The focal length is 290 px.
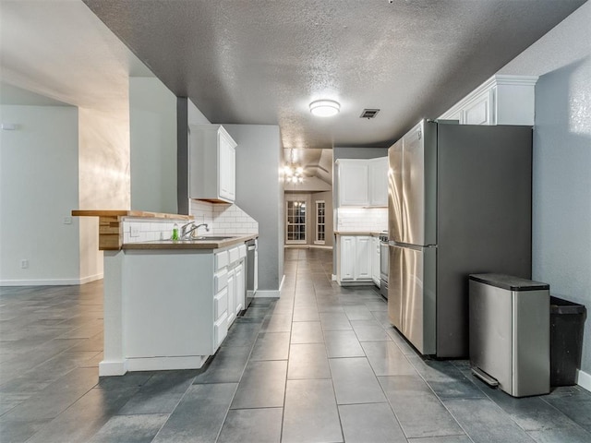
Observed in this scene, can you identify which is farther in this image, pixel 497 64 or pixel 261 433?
pixel 497 64

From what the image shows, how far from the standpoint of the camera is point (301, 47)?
2324 mm

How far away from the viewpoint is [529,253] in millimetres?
2270

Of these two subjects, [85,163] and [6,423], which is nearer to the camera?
[6,423]

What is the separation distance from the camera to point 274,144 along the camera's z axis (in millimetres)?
4266

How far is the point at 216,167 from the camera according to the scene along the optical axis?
131 inches

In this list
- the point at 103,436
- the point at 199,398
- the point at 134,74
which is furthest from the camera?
the point at 134,74

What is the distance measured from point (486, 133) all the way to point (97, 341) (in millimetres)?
3725

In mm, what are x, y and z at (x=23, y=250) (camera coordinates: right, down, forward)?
(-4419, 473, 4742)

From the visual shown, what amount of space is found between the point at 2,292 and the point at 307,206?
985 centimetres

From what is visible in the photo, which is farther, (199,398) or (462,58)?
(462,58)

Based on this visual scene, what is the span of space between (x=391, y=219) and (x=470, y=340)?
4.03 feet

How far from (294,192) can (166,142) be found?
925 centimetres

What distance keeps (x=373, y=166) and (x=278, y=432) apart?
4.44 m

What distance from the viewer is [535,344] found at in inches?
70.4

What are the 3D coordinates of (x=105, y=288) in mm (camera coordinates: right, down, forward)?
(-1331, 470, 2047)

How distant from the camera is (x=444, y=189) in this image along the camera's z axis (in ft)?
7.43

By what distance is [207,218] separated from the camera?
4016 millimetres

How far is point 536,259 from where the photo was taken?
224 cm

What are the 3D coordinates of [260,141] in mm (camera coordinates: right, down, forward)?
(-506, -1168, 4266)

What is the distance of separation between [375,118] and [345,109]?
54 cm

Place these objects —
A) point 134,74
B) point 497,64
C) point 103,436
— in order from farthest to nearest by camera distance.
1. point 134,74
2. point 497,64
3. point 103,436

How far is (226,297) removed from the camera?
2.54 meters
